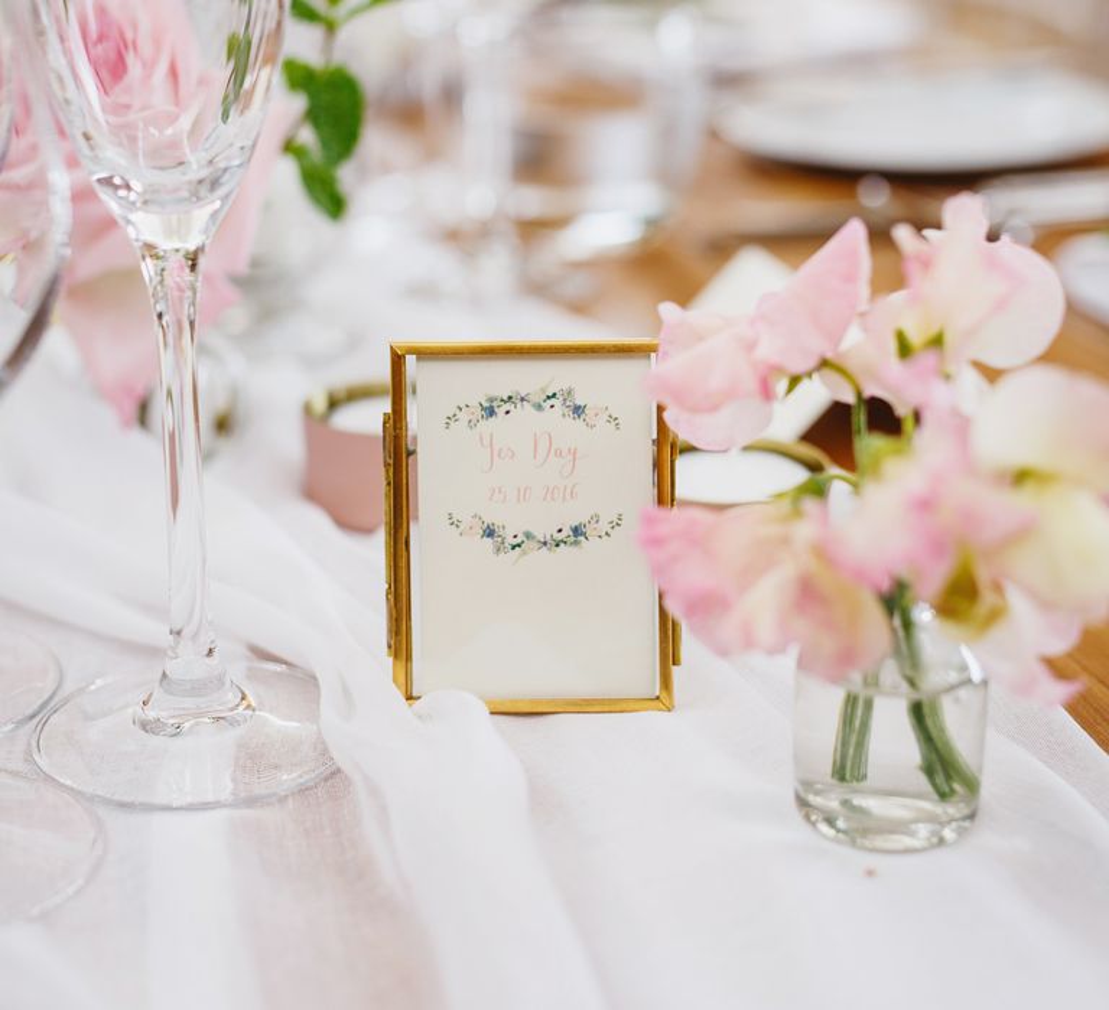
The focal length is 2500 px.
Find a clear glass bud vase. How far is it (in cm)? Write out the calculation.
Position in the image: (893, 745)
Edges: (846, 843), (942, 635)
Apparent size = √((942 - 846)² + (843 - 635)²) = 229 px
Physical size ≈ 4.9 cm
Depth = focal length · physical size / apparent size = 2500 · 4.9 / 229 = 53.5 cm
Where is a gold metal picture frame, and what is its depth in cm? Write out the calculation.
Position in the image: (403, 525)
Edges: (438, 344), (576, 710)
Apparent size = √((576 - 438)² + (710 - 344)²) = 391 px
Physical size ≈ 9.3 cm
Depth = focal length · physical size / apparent size = 2500 · 9.3 / 391 = 59.5 cm
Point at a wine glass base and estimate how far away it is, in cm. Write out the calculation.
Position in the image: (191, 755)
Edges: (32, 752), (321, 738)
Apparent size = √((321 - 32)² + (752 - 738)²) = 289 px
Physical size ≈ 6.8 cm
Depth = focal length · physical size / apparent size = 2500 · 6.8 / 289 = 58.8 cm
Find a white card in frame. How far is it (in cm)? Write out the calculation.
Position in the image: (527, 525)
Edges: (510, 344), (548, 710)
Apparent size = √((548 - 510)² + (710 - 344)²) = 368 px
Physical size ≈ 8.8 cm
Depth = focal length · physical size / apparent size = 2500 · 8.8 / 368 = 59.8 cm
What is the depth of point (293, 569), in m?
0.67
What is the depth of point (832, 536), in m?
0.49
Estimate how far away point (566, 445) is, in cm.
59.3
